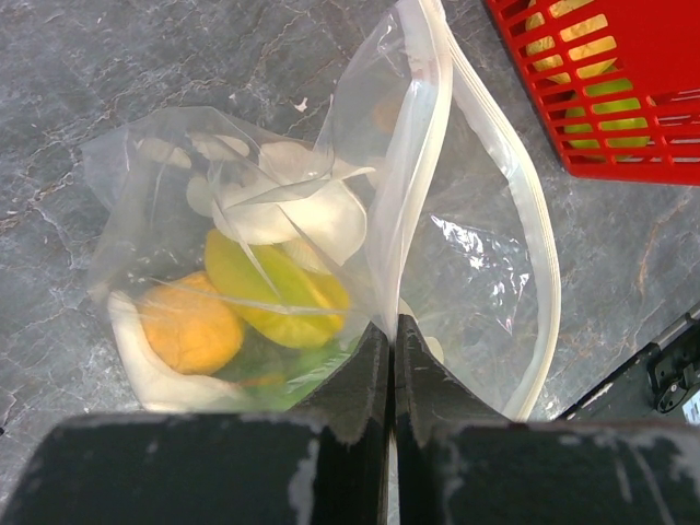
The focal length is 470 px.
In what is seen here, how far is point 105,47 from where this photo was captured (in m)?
0.296

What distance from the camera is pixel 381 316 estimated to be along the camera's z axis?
0.134 m

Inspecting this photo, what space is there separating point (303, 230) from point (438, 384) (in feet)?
0.626

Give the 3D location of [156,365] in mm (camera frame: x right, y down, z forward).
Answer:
(-109, 59, 281)

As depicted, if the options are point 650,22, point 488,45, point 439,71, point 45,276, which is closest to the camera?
point 439,71

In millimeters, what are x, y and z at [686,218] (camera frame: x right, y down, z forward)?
(372, -49, 485)

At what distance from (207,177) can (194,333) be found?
0.329 ft

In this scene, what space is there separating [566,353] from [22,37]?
0.472m

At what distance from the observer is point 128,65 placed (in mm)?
300

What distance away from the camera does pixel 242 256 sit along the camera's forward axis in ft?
0.962

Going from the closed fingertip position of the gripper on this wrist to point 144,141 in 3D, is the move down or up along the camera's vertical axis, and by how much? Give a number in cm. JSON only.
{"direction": "up", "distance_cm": 9.4}

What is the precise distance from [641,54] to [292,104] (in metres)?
0.229

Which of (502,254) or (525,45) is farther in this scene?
(502,254)

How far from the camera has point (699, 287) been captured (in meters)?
0.502

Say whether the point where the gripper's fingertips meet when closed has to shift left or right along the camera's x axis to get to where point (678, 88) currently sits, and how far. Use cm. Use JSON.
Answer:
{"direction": "right", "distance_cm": 18.6}

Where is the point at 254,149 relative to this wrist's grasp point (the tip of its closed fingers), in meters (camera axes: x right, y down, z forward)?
(-0.077, -0.095, 0.177)

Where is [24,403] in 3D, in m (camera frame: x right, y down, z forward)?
(-0.190, 0.083, 0.297)

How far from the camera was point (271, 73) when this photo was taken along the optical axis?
32.8 cm

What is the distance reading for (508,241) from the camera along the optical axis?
40.6cm

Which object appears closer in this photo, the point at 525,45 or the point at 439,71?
the point at 439,71

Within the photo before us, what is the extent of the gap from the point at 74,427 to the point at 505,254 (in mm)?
403

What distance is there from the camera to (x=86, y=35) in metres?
0.292

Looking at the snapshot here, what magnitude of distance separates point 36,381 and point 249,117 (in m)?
0.207

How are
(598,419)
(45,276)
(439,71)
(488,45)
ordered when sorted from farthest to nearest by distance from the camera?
1. (598,419)
2. (488,45)
3. (45,276)
4. (439,71)

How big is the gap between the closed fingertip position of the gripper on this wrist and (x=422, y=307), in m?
0.247

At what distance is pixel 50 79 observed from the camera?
288 millimetres
